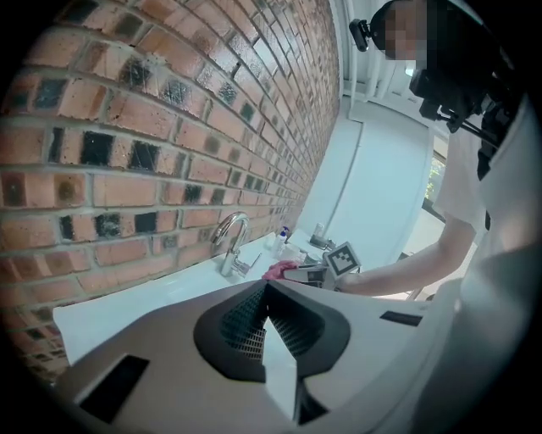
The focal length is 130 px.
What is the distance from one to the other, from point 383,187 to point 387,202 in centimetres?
18.3

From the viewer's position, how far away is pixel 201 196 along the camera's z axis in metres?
0.289

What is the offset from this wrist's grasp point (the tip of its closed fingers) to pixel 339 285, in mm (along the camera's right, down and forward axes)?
(157, 113, 146)

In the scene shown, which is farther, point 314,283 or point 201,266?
point 201,266

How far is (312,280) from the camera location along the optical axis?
0.921ft

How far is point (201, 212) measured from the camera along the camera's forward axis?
0.313 m

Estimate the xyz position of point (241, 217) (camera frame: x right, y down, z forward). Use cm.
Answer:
(-7.1, 0.7, 32.6)

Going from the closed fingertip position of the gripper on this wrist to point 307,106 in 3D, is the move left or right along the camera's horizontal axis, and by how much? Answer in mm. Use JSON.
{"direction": "right", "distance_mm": 198}

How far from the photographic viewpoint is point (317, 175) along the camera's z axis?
5.087ft

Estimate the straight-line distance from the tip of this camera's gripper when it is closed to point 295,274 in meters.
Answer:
0.228

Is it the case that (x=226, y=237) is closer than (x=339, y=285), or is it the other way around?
(x=339, y=285)

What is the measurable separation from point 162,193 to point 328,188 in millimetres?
1639

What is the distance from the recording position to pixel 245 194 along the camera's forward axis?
44.4 cm

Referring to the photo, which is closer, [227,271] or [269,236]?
[227,271]

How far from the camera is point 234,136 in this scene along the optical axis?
0.289 m

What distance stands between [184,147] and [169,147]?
0.029 metres

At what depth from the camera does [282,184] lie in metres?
0.698

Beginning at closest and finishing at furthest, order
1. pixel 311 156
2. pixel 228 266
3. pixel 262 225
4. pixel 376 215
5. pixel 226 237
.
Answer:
pixel 228 266 → pixel 226 237 → pixel 262 225 → pixel 311 156 → pixel 376 215

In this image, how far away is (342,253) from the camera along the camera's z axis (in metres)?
0.256

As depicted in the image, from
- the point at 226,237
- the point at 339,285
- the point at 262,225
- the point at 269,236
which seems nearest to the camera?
the point at 339,285

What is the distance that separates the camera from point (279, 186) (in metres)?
0.682

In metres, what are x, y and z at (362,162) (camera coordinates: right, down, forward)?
(1.151, -0.652, 1.310)

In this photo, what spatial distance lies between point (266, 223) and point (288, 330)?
675 mm

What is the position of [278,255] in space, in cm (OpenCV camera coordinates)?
(5.2, 23.6, 71.5)

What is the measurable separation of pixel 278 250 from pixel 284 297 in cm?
67.2

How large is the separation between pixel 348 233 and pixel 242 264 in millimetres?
1492

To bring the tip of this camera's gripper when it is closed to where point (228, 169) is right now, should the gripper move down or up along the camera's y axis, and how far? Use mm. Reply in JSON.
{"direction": "up", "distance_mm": 176}
